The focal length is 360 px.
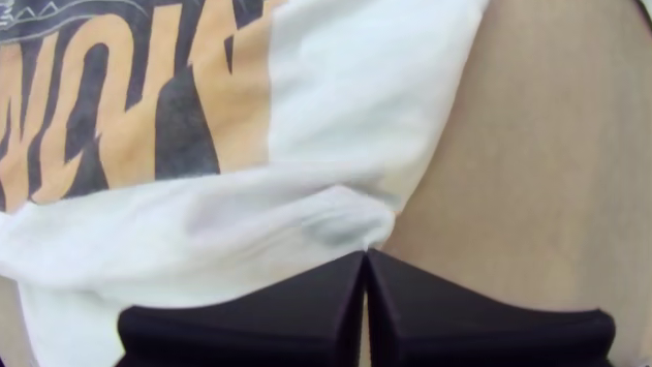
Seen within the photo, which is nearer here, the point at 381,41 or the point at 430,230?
the point at 381,41

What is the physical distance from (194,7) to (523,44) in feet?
0.57

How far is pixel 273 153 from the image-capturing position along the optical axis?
0.415 ft

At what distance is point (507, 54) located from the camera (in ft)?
0.52

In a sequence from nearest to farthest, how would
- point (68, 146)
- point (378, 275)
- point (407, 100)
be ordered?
point (378, 275) → point (407, 100) → point (68, 146)

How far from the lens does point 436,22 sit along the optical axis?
131 mm

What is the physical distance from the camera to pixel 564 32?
6.37 inches

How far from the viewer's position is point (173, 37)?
0.15 metres

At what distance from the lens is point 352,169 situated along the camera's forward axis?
123mm

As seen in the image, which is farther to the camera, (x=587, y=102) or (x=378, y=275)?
(x=587, y=102)

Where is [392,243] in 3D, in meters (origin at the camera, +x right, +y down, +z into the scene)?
(0.029, 0.027, 0.156)

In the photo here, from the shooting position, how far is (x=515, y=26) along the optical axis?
160 millimetres

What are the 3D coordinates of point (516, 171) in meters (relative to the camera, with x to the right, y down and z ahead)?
(0.094, -0.006, 0.159)

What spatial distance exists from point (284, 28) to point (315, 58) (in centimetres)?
1.8

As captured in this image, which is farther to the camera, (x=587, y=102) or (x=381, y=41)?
(x=587, y=102)

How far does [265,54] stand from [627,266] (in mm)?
243

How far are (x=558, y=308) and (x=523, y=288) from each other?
0.03 meters

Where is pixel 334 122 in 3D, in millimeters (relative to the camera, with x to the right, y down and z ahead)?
(3, -22, 126)

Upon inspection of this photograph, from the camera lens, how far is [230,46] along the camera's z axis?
0.12 meters

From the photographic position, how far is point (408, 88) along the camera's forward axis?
0.415ft

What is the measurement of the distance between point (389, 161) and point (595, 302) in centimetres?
16.6

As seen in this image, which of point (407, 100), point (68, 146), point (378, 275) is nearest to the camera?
point (378, 275)
